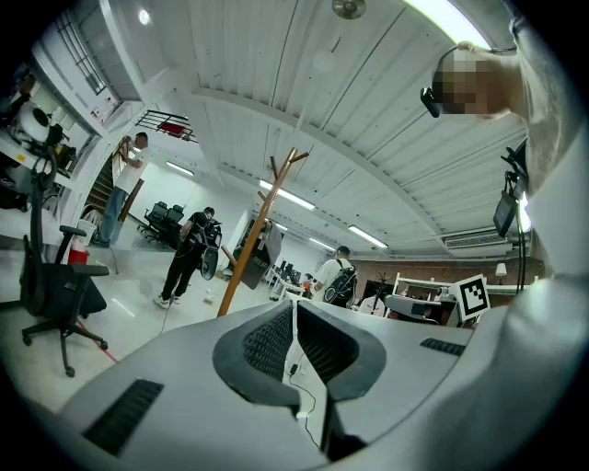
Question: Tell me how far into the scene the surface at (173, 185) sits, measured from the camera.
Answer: 3.68 m.

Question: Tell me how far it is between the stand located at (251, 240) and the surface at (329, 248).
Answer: 4.74 m.

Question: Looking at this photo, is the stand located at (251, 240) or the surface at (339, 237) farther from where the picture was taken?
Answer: The surface at (339, 237).

